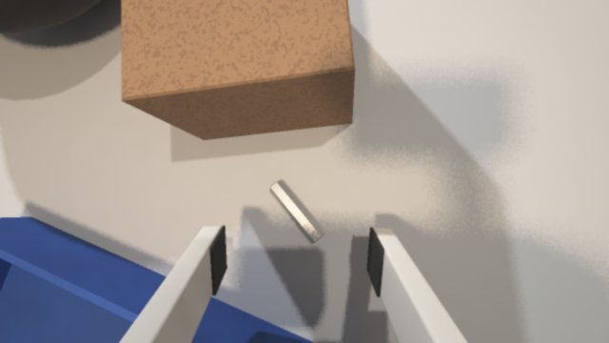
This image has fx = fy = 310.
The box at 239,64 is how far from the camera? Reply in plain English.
I'd say 10.0 cm.

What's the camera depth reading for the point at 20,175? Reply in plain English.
About 17.9 cm from the camera.

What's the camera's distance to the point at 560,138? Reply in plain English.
Estimated at 14.2 cm.

